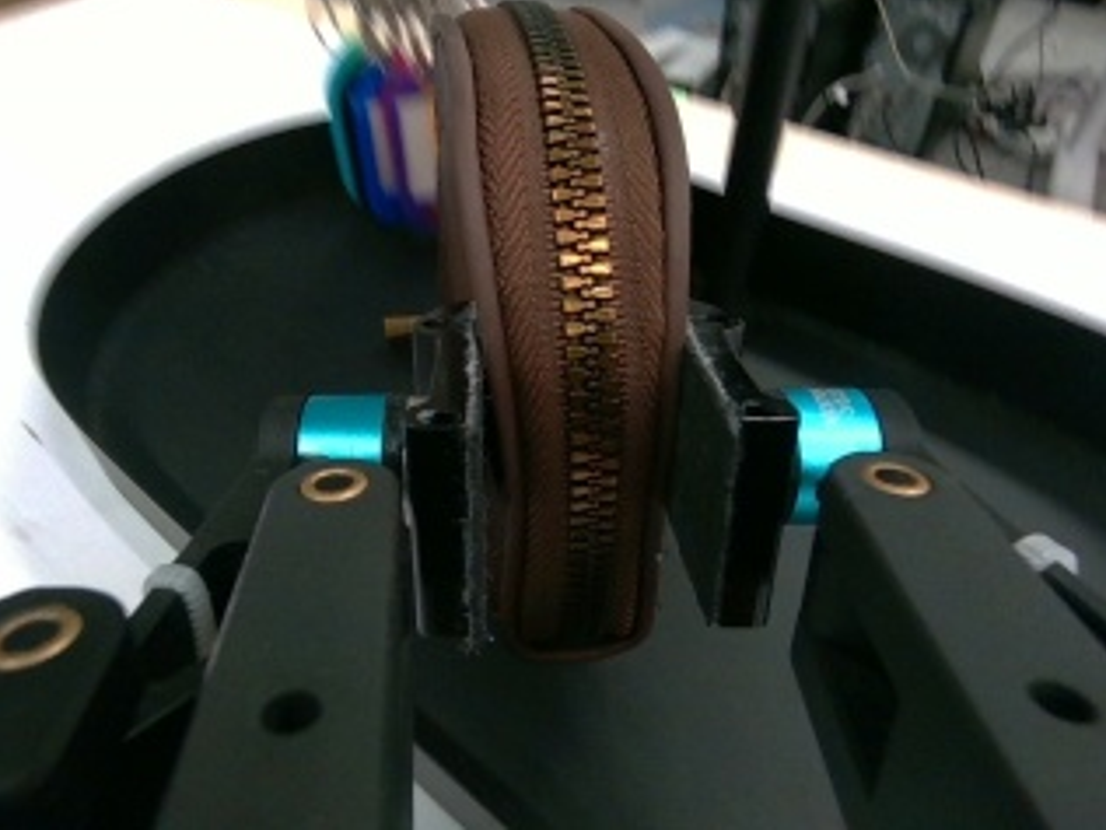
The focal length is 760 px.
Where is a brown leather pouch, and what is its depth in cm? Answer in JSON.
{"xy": [565, 183], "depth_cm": 9.6}
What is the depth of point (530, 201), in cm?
9.6
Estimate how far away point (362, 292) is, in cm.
22.7
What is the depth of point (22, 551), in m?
0.168
